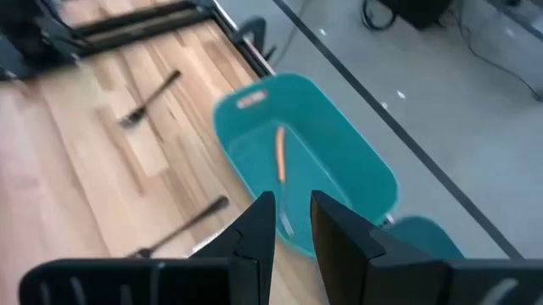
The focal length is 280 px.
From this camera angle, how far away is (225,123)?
451 mm

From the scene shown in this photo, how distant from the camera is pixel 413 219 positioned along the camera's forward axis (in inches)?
14.98

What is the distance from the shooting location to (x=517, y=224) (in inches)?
59.66

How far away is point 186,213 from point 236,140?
15.6 centimetres

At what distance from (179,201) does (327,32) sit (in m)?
1.911

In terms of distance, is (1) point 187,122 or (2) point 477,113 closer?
(1) point 187,122

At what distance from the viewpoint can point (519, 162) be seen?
67.84 inches

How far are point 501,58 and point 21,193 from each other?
2939mm

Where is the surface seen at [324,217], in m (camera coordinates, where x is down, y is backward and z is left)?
(0.021, -0.090, -0.018)

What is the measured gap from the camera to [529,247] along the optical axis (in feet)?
4.780

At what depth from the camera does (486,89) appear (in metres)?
1.985

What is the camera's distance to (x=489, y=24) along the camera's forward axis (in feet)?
7.654

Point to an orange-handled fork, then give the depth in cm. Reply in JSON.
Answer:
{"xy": [280, 154], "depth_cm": 50.7}

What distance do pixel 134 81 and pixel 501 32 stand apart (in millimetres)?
2966

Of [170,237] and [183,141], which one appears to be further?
[183,141]

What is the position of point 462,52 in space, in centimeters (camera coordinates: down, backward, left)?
(-78.8, -212.7, -150.7)

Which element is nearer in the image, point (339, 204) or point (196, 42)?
point (339, 204)

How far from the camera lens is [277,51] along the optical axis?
1.832 m
